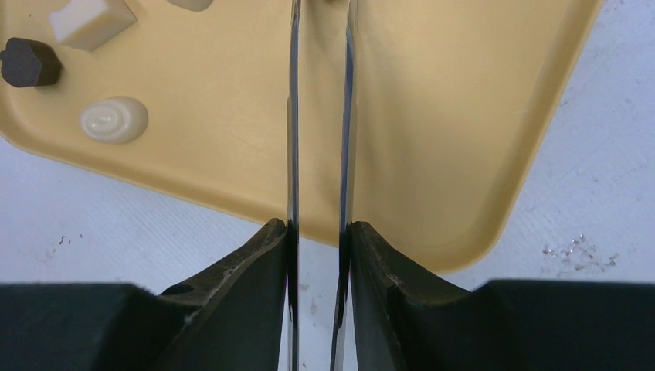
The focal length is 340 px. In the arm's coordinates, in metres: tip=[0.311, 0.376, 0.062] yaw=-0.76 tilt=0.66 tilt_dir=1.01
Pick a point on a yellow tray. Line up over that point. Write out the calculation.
Yellow tray: pixel (467, 62)
Where the gripper would land: (331, 199)
Offset right in the picture ~ 0.068 m
Offset up in the picture ~ 0.074 m
Picture right, in the arm's axes = (cos(yaw), sin(yaw)) = (cos(-0.76), sin(-0.76)) = (0.725, -0.689)
Picture up, in the arm's axes = (-sin(yaw), cos(yaw)) = (0.689, 0.725)
Move = offset right * picture right + offset up * picture up = 0.068 * (0.725, -0.689) + 0.074 * (0.689, 0.725) = (0.100, 0.007) m
New position = tip + move = (0.311, 0.376) + (0.100, 0.007) = (0.411, 0.383) m
Length of the move = sqrt(0.100**2 + 0.007**2) = 0.100 m
Lined up before the move (within 0.02 m)? 0.100 >= 0.02, so no
